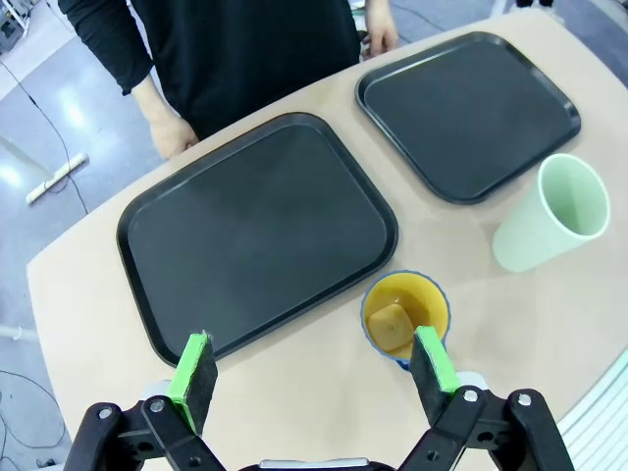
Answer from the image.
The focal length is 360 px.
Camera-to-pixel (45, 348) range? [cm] 42.6 cm
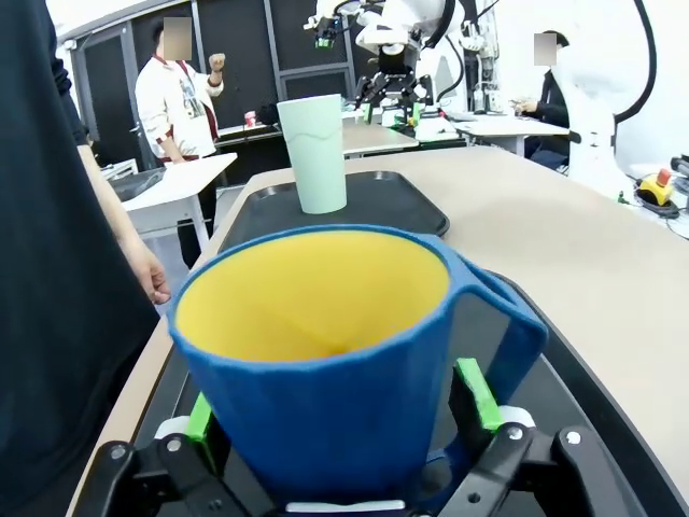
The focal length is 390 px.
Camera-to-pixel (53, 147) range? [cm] 29.5 cm
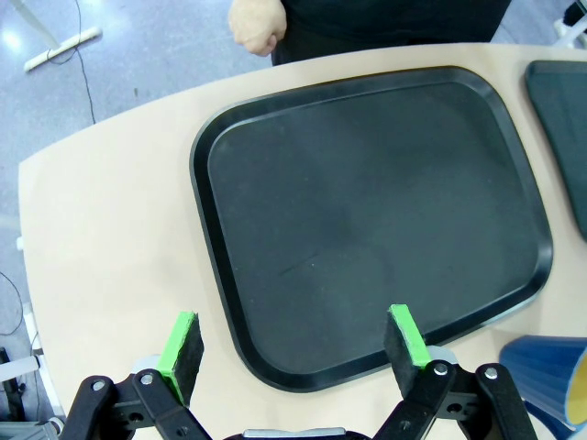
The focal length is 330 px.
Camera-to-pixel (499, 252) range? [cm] 29.2 cm
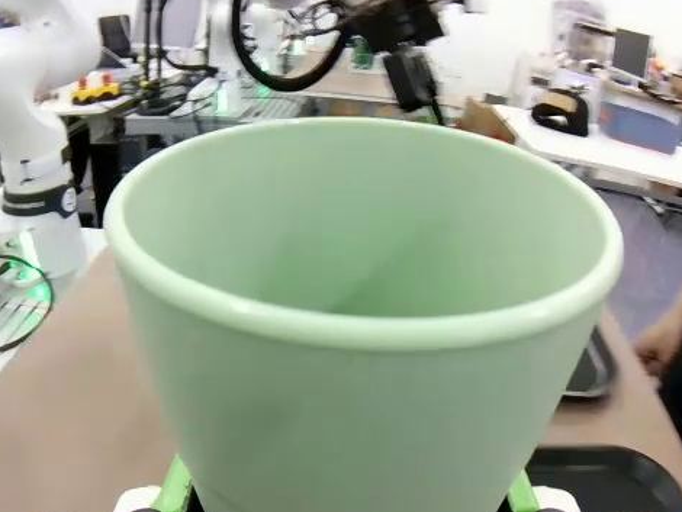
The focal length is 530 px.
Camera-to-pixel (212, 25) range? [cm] 165.0 cm
